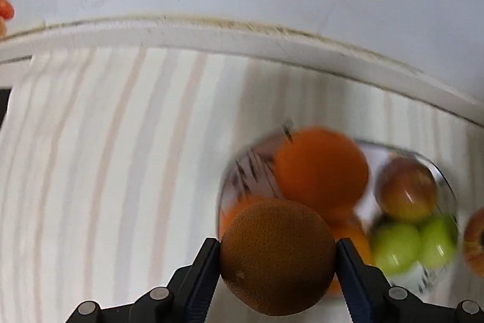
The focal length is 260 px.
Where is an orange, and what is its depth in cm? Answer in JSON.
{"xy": [320, 167], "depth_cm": 18.5}
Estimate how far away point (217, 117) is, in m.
0.260
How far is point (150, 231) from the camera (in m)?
0.225
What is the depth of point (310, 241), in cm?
9.7
